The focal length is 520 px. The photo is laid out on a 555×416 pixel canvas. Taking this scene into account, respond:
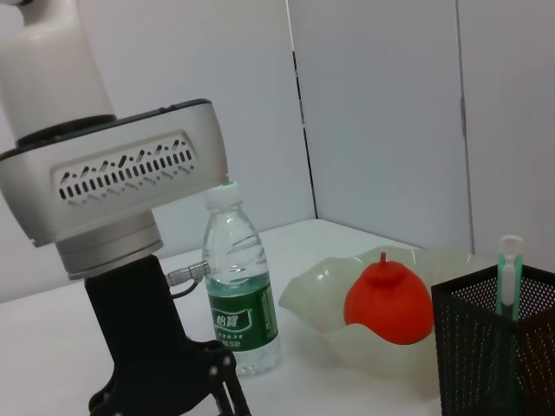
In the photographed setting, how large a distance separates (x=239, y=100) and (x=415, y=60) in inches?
13.92

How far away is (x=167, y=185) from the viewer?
10.36 inches

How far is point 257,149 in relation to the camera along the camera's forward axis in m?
0.962

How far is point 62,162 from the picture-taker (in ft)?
0.793

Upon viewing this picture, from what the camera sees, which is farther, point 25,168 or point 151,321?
point 151,321

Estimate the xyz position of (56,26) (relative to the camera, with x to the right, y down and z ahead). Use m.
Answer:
(-0.111, -0.089, 0.259)

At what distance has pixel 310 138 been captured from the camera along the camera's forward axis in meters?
0.980

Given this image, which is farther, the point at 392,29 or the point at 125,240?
the point at 392,29

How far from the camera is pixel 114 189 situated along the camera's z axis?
253 millimetres

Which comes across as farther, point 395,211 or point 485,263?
point 395,211

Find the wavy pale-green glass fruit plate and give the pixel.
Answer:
(316, 299)

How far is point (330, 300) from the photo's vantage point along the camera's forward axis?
56.7cm

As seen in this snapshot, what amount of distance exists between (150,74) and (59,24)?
627mm

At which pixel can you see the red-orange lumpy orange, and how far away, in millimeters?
(388, 299), 491 millimeters

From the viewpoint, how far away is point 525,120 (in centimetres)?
55.6

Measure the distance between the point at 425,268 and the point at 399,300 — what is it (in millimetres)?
110

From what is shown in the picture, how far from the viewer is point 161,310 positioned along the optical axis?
0.947 ft

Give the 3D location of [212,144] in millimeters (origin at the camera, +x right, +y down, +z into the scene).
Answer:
(-37, -34, 274)

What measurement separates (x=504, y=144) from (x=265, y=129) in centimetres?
47.2
